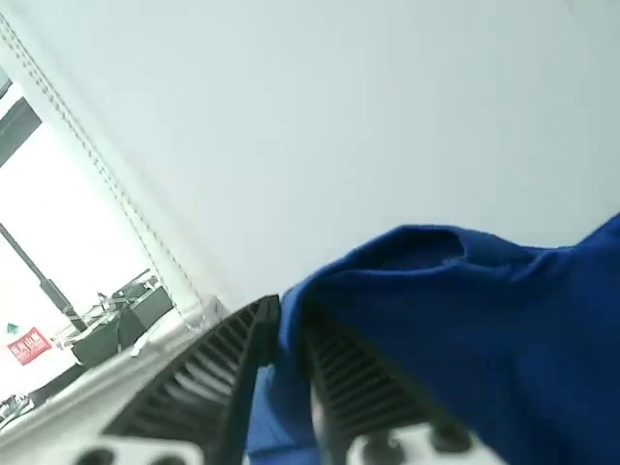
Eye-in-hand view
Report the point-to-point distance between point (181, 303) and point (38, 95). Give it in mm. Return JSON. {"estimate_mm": 309}
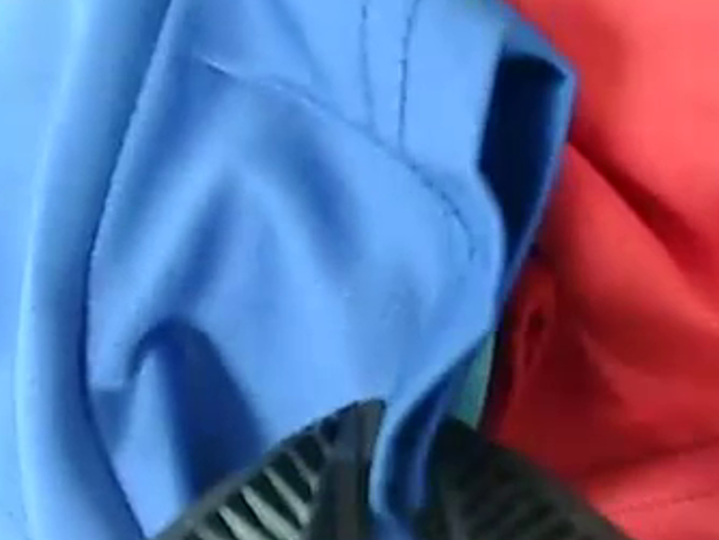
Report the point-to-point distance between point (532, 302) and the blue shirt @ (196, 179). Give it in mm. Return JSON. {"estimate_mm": 44}
